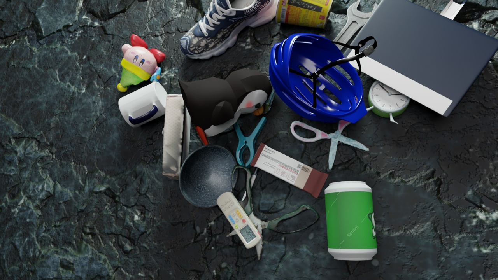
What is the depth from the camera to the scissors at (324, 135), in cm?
76.5
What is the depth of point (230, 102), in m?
0.683
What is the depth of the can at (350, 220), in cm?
67.6
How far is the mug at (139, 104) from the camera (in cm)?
84.3
